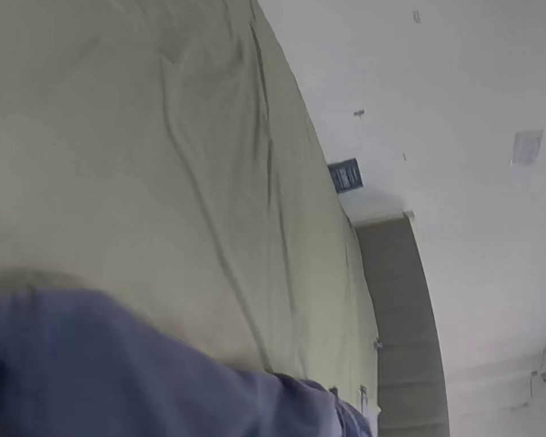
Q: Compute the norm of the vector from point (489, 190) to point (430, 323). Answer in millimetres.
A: Approx. 742 mm.
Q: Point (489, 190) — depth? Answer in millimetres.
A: Approx. 1394 mm.
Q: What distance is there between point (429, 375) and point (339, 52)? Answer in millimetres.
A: Approx. 1221 mm.
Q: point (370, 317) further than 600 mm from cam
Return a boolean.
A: True
